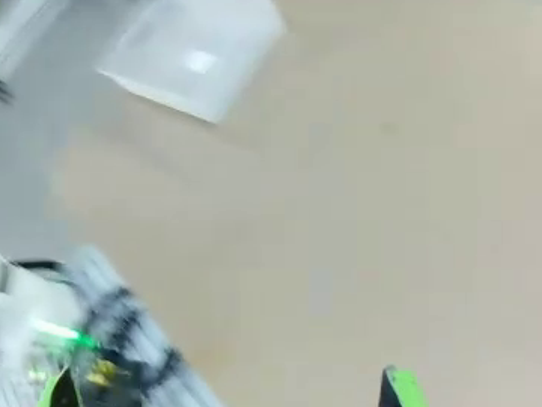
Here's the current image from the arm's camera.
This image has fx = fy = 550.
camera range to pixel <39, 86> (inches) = 124
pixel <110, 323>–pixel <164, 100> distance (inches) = 15
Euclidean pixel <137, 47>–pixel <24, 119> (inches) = 96
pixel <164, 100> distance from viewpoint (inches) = 33
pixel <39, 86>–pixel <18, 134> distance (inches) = 14
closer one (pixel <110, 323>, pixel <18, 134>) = pixel <110, 323>
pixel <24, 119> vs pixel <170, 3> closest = pixel <170, 3>
